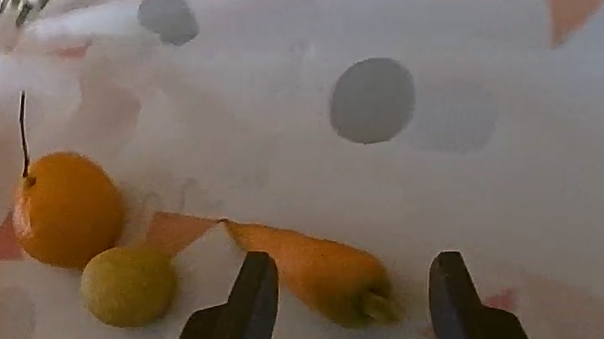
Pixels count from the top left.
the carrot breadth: 17 mm
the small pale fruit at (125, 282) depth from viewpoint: 135 mm
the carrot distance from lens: 122 mm
